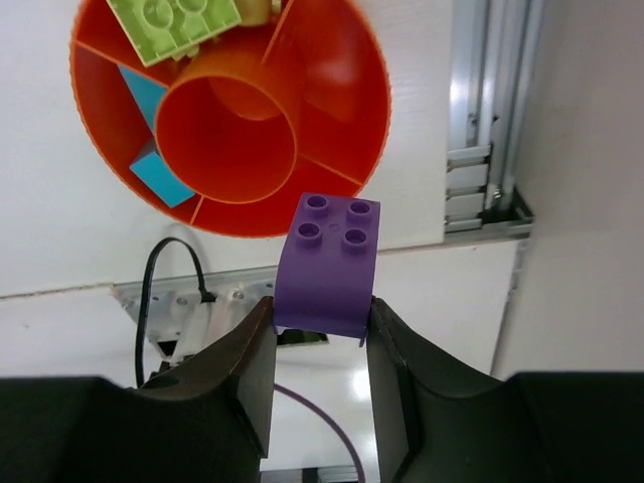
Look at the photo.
From the image, the width of the purple brick is estimated at 1.3 inches.
Comparing the purple brick and the blue lego at pixel (153, 171), the smaller distance from the camera belongs to the purple brick.
As the crow flies, the blue lego at pixel (153, 171) to the purple brick at pixel (327, 262) is 5.0 inches.
